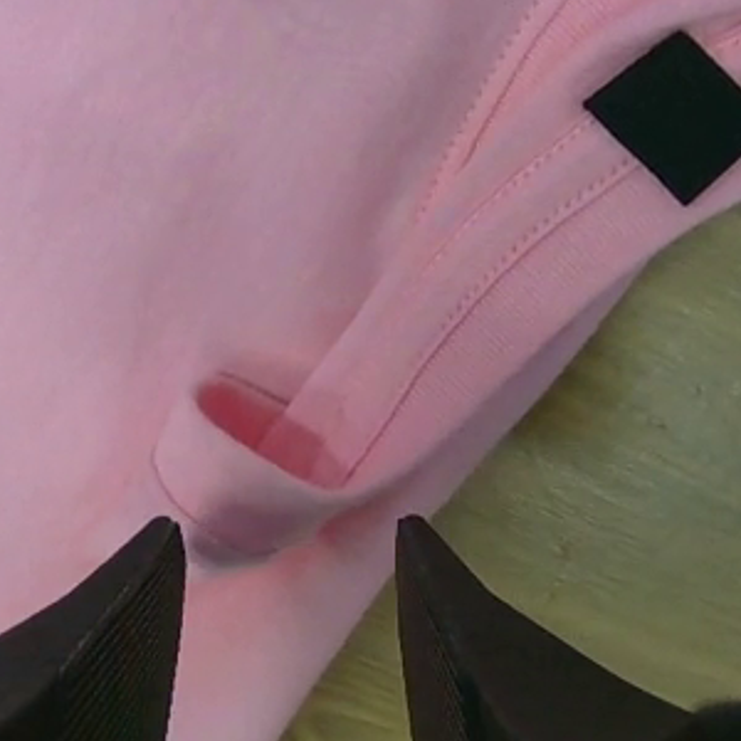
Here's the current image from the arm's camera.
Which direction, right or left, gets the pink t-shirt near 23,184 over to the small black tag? right
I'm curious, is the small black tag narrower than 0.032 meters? yes
